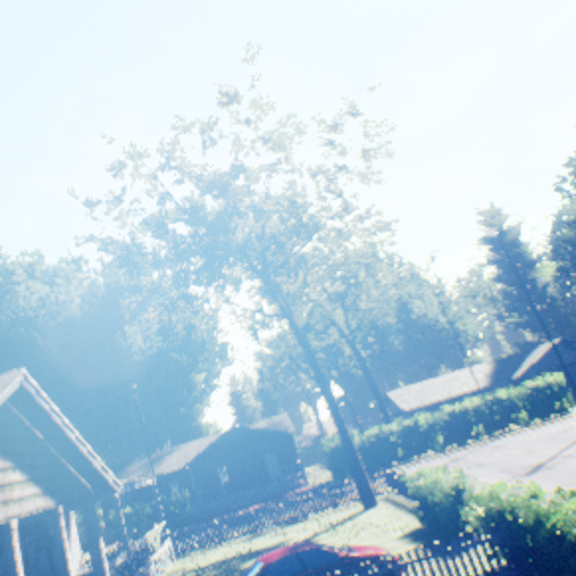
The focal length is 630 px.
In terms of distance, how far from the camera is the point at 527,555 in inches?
642

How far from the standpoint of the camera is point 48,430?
12320 millimetres

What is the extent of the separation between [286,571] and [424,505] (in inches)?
334

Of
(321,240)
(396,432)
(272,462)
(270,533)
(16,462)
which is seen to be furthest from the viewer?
(272,462)

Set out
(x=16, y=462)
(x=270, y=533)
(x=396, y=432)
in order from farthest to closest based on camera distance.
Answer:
1. (x=396, y=432)
2. (x=270, y=533)
3. (x=16, y=462)

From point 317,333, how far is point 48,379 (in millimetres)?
44625

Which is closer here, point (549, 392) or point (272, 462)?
point (549, 392)

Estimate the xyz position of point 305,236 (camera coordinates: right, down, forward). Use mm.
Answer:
(611, -2912, 34532)

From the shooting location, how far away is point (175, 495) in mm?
54140

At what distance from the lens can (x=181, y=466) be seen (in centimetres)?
6517

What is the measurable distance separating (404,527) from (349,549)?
8602 millimetres

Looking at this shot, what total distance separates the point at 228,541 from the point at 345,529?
9894 mm

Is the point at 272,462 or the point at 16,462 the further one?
the point at 272,462

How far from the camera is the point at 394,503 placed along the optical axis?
35098 millimetres

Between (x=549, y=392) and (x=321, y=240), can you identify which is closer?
(x=321, y=240)

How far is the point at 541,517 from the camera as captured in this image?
589 inches

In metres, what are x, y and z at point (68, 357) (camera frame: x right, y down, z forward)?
(-27.62, 8.43, 76.47)

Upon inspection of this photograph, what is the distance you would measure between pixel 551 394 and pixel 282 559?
43.8 m

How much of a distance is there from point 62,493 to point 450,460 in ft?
127

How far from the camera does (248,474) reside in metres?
66.4

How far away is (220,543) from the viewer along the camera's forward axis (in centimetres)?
3837

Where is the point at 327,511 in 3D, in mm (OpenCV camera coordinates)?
(1656, 12373, 39205)

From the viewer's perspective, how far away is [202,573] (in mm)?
30533
